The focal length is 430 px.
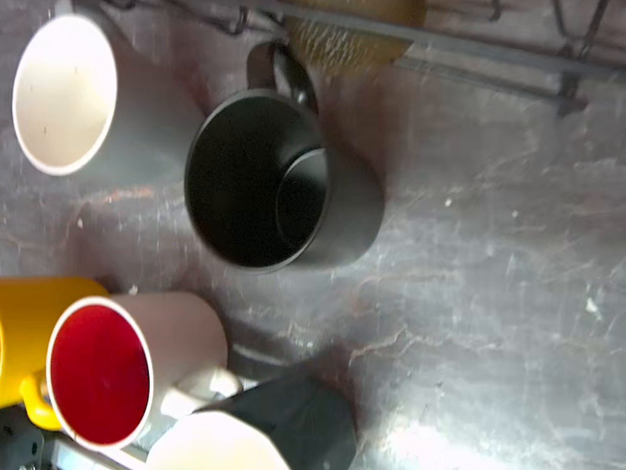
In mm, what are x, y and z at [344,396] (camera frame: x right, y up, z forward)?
(20, -97, 273)

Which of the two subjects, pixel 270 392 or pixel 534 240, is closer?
pixel 270 392

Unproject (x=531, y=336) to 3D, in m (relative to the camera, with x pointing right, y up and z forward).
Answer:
(0.126, -0.055, 0.242)

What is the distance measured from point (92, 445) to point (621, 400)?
302mm

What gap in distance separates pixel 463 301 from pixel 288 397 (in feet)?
0.381

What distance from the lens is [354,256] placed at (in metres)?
0.268

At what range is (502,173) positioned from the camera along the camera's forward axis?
0.833 feet

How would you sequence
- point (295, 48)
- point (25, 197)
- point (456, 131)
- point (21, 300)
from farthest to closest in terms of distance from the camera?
point (25, 197) → point (21, 300) → point (456, 131) → point (295, 48)

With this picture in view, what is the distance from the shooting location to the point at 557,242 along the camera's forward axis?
0.788 ft

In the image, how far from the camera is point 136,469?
1.128 feet

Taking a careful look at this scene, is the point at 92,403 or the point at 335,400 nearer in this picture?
the point at 335,400

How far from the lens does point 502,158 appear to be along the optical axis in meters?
0.254

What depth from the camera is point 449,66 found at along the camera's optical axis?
0.885ft

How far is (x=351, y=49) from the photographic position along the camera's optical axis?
0.668 ft

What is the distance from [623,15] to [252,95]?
0.205 metres

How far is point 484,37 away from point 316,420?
0.229m

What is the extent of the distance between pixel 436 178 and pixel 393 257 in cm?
5.3

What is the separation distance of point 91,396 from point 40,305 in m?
0.066

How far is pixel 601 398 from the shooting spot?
22.7 cm

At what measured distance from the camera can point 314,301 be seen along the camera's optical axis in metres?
0.295

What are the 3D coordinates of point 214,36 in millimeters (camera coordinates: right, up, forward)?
(-74, 139, 338)

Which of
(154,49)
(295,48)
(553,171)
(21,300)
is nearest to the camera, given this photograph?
(295,48)

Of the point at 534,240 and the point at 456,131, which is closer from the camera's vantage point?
the point at 534,240
